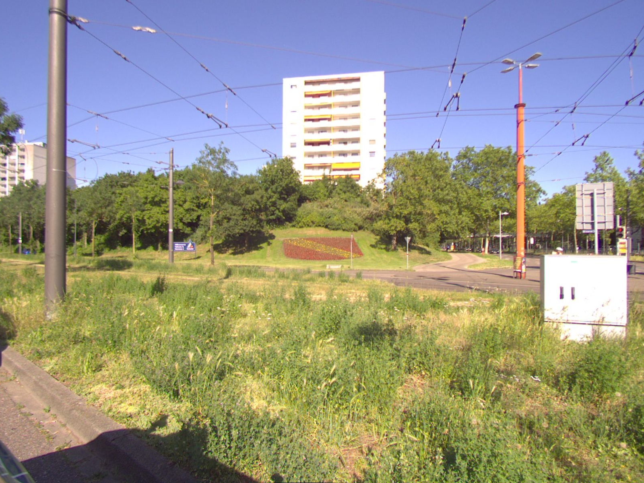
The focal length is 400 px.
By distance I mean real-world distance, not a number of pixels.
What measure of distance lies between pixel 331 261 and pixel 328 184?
898 inches

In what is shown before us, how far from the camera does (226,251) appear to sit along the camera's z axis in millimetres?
48875

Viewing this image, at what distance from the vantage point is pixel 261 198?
43.7 m

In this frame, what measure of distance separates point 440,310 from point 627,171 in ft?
167

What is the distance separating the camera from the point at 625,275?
648cm

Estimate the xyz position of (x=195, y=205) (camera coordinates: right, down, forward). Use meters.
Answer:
(-17.52, -4.86, 55.05)

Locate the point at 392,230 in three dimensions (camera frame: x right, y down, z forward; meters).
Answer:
(7.66, -1.20, 44.45)

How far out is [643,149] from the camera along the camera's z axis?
151 feet

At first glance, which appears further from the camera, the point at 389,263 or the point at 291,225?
the point at 291,225

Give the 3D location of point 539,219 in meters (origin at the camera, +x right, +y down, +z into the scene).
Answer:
(42.05, -4.10, 79.72)

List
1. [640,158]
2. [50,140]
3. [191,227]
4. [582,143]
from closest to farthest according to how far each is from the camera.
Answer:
[50,140] → [582,143] → [640,158] → [191,227]

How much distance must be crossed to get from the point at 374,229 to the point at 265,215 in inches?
495

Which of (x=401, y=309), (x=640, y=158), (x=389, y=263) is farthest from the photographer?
(x=640, y=158)

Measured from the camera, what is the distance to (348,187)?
206 feet

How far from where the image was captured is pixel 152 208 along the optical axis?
170 ft

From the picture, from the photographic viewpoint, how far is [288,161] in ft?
175

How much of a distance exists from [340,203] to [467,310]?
158ft

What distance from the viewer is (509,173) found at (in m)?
69.7

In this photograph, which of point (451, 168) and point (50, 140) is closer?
point (50, 140)

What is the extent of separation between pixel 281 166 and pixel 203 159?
2846 cm

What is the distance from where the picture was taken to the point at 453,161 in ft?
248

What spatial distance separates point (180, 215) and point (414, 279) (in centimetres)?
3856

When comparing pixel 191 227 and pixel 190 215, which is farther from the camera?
pixel 191 227
